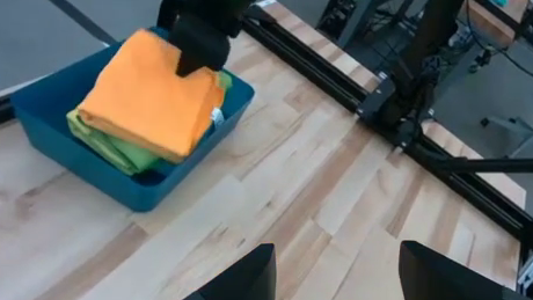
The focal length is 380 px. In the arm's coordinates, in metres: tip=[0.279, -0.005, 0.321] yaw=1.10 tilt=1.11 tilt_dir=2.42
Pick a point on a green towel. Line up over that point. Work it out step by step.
Green towel: pixel (125, 146)
Going straight down, the gripper lands: below the image
Error right in the image ≈ -0.103 m
Error up in the image ≈ 0.267 m
Image right, in the arm's axes = (cos(yaw), sin(yaw)) = (cos(1.10), sin(1.10)) = (0.454, 0.891)
Image up, in the arm's axes = (-sin(yaw), cos(yaw)) = (-0.891, 0.454)
Move = error right × image right + error up × image up = -0.103 × (0.454, 0.891) + 0.267 × (-0.891, 0.454) = (-0.285, 0.029) m
Target = tip + move = (0.279, -0.005) + (-0.285, 0.029) = (-0.006, 0.024) m
Distance to move = √((-0.285)² + 0.029²) = 0.286 m
Lined up to begin with (within 0.02 m)? 0.286 ≥ 0.02, so no
